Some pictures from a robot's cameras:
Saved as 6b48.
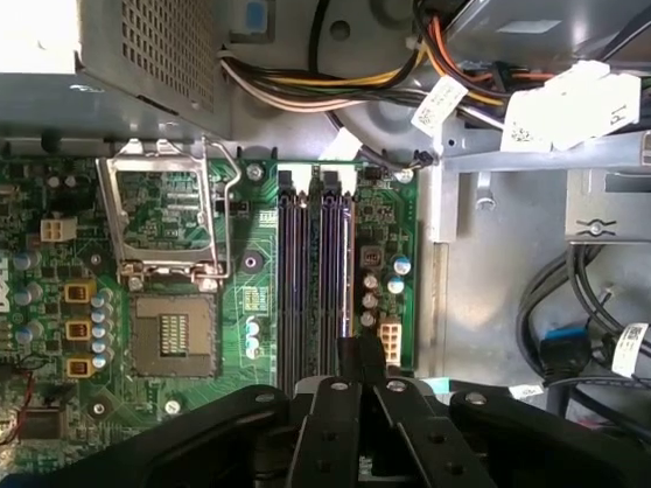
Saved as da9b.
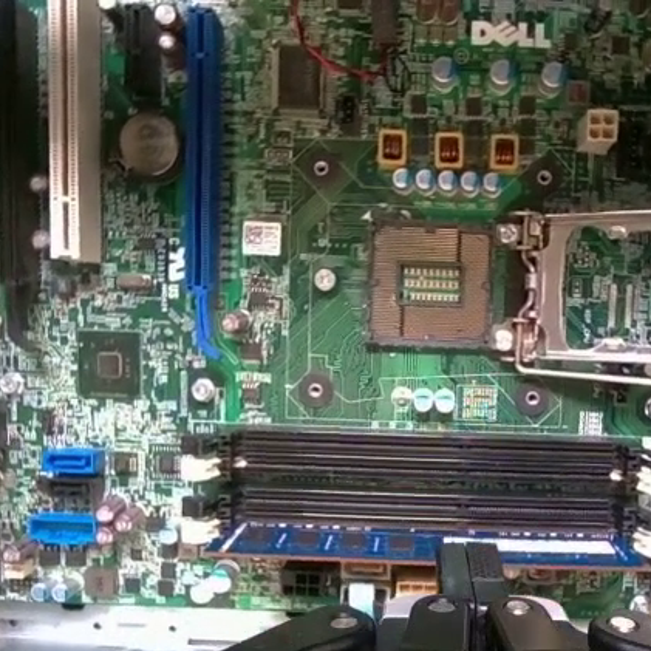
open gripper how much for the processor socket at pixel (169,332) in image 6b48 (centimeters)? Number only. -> 4.1
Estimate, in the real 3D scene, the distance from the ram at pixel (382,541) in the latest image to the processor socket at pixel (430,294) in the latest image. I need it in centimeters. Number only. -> 8.4
